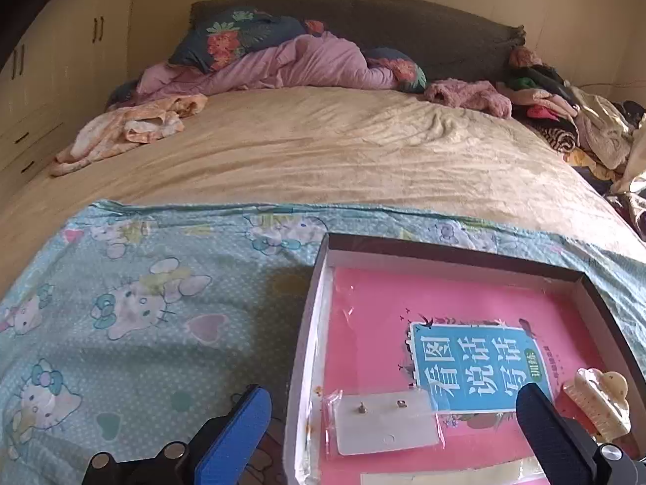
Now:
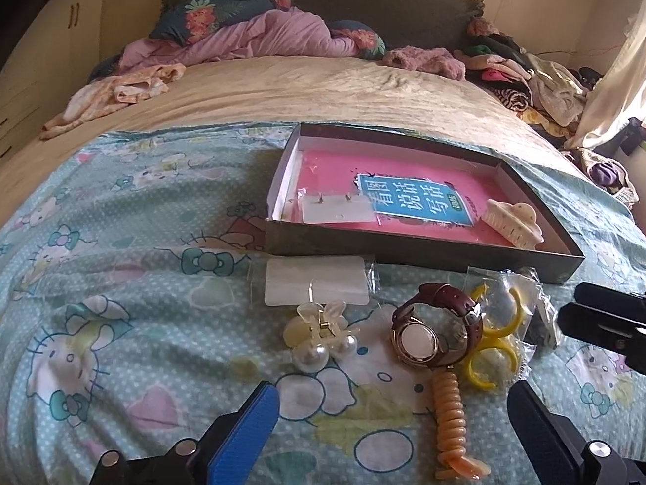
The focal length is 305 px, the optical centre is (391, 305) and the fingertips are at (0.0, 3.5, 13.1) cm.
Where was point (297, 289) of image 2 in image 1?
out of view
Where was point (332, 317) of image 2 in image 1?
out of view
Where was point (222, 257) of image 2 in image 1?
out of view
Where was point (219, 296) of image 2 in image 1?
out of view
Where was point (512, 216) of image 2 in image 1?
[601, 395]
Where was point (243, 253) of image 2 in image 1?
out of view
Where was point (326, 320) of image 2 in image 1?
out of view
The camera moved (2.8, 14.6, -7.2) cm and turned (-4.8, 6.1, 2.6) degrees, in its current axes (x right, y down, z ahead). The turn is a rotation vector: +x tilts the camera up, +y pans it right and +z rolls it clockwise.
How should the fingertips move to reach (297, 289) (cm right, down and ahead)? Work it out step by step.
Match in image 1: out of view, so can't triangulate
Estimated depth ≈ 19.2 cm
Right of the camera ≈ -6.1 cm
Down from the camera ≈ -1.0 cm
From the fingertips = (right, down, depth) - fingertips = (-6.1, -1.0, 19.2) - (0.0, 3.5, 13.1) = (-6.1, -4.5, 6.1) cm
Is that point where the fingertips would close? no
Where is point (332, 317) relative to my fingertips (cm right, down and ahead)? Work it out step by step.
Match in image 1: out of view, so can't triangulate
Estimated depth ≈ 18.6 cm
Right of the camera = (x - centre x) × depth / focal length = (332 - 391) × 18.6 / 305 = -3.6 cm
Down from the camera = (y - centre y) × depth / focal length = (317 - 305) × 18.6 / 305 = 0.7 cm
From the fingertips = (right, down, depth) - fingertips = (-3.6, 0.7, 18.6) - (0.0, 3.5, 13.1) = (-3.6, -2.8, 5.5) cm
Is that point where the fingertips would close? no
